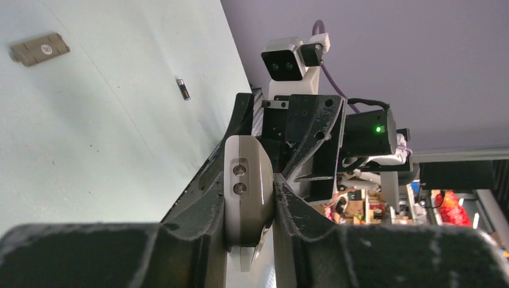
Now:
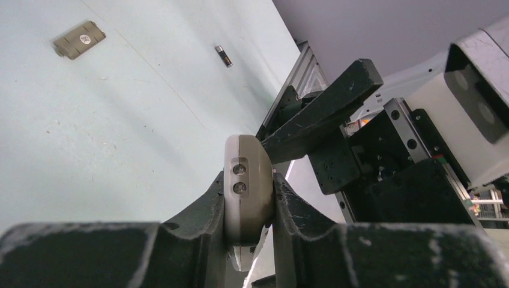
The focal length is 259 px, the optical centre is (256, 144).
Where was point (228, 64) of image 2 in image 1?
[186, 97]
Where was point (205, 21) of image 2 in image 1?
[172, 55]
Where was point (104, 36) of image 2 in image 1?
[68, 51]
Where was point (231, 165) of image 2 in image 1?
moved
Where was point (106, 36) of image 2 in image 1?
[70, 50]
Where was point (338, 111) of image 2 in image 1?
moved
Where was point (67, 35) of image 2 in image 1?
[27, 42]
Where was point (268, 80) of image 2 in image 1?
[221, 118]
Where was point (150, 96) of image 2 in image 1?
[103, 116]
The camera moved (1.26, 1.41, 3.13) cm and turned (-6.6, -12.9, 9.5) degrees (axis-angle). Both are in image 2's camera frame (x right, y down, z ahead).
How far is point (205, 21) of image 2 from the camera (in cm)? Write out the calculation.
Same point in image 1: (172, 55)
Lens distortion: small
Without the rotation = (172, 55) rotated by (6.6, 12.9, -9.5) degrees = (215, 36)
Shift in y = 36 - 21 = 15 px
Pixels from centre = 36 - 144 = -108 px
Depth = (focal length * move down - pixels from centre * move ahead) / shift = (259 * 1.41 - (-108) * 3.13) / 15 = (365.19 - (-338.04)) / 15 = 703.23 / 15 = 46.9 cm
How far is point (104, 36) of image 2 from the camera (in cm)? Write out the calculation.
Same point in image 1: (68, 51)
Lens distortion: small
Without the rotation = (68, 51) rotated by (6.6, 12.9, -9.5) degrees = (127, 56)
Shift in x = 127 - 104 = 23 px
Pixels from centre = 127 - 256 = -129 px
Depth = (focal length * move right - pixels from centre * move ahead) / shift = (259 * 1.26 - (-129) * 3.13) / 23 = (326.34 - (-403.77)) / 23 = 730.11 / 23 = 31.7 cm
